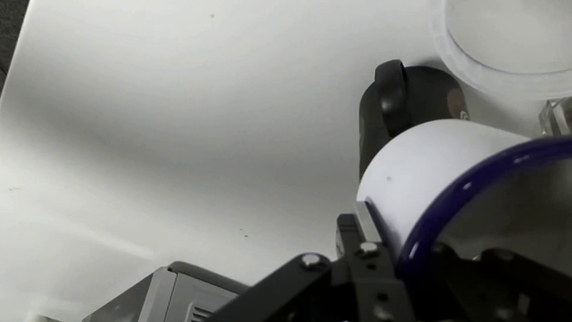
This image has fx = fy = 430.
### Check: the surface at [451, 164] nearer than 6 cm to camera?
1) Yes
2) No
2

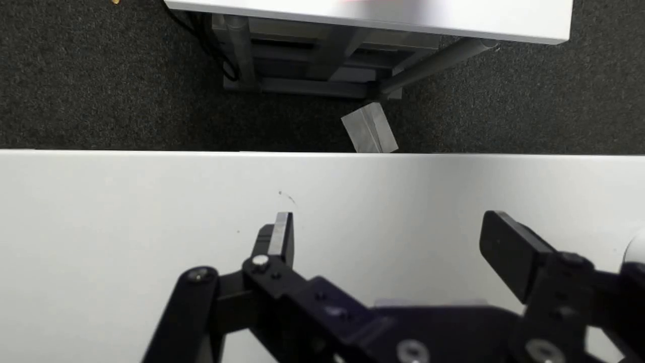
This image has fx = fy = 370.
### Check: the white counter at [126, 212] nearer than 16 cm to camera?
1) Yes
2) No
2

